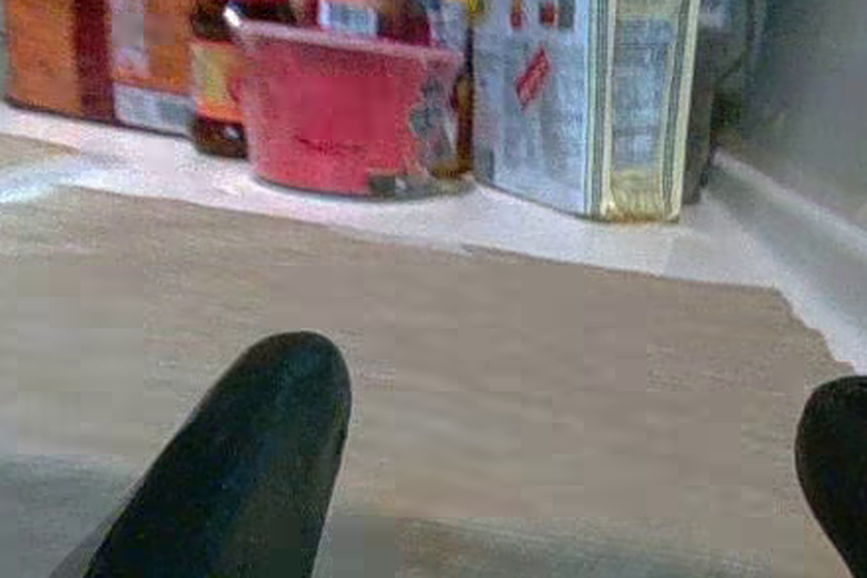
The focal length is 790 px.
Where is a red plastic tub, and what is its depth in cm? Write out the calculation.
Position in the image: (348, 113)
Opposite edges: (331, 191), (353, 37)
Apparent span = sqrt((353 - 331)**2 + (191 - 37)**2) = 156 px
Actual span ~ 7.7 cm
Distance from the camera = focal length * actual span / apparent span = 790 * 7.7 / 156 = 39.0 cm
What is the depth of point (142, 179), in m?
0.405
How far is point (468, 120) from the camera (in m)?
0.541
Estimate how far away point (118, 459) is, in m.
0.148
